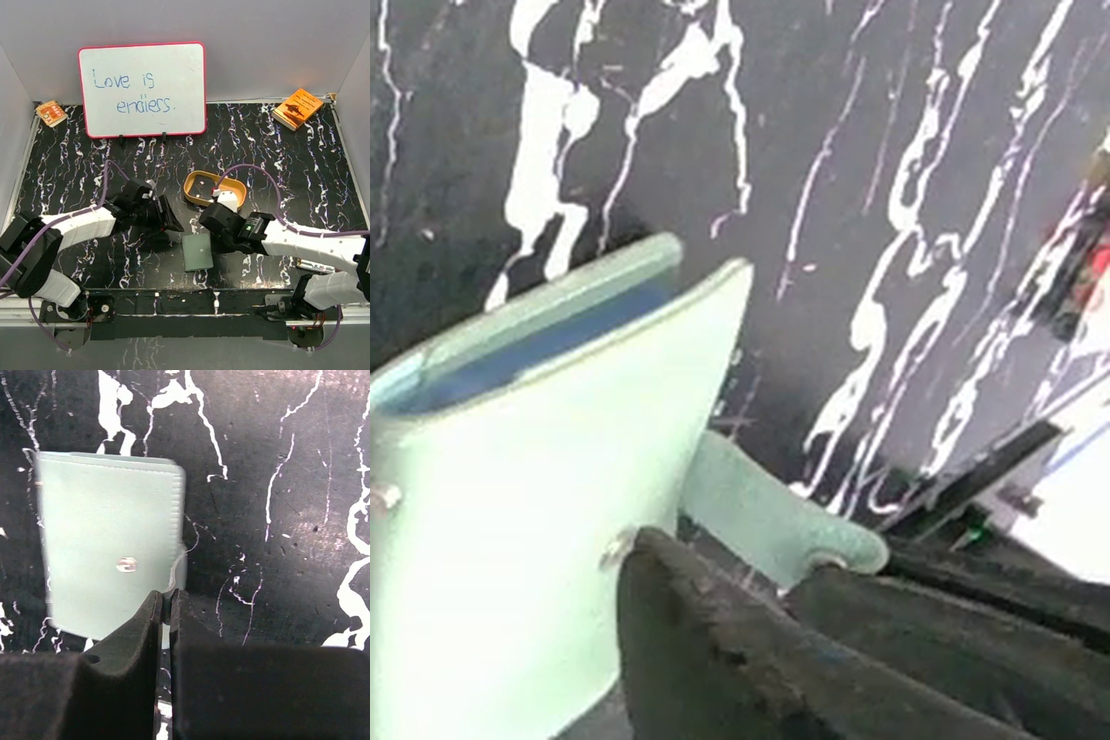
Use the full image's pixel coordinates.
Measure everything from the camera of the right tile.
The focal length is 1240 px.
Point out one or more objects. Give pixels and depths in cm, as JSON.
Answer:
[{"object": "folded card holder", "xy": [523, 517], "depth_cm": 21.3}]

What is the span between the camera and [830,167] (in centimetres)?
26.5

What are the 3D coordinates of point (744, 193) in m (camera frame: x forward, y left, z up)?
(0.240, 0.000, 0.033)

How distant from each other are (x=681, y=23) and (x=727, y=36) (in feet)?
0.047

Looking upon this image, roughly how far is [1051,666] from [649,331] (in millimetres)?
84

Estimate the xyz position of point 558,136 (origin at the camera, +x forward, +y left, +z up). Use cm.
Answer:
(18.2, 2.7, 3.4)

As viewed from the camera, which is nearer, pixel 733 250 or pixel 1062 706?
pixel 1062 706

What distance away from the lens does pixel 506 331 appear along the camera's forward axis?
19.3cm

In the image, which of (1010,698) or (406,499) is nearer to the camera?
(406,499)

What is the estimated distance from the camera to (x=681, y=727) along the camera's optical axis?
5.25 inches

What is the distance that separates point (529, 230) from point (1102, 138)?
26.7cm

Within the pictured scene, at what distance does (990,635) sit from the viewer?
0.225m

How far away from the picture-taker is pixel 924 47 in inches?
10.67

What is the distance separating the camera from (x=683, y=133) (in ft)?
0.694

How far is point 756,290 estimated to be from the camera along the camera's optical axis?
267 millimetres

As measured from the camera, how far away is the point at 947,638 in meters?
0.226

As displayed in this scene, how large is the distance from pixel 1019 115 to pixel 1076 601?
15.2cm

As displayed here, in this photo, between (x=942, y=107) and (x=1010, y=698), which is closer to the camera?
(x=1010, y=698)
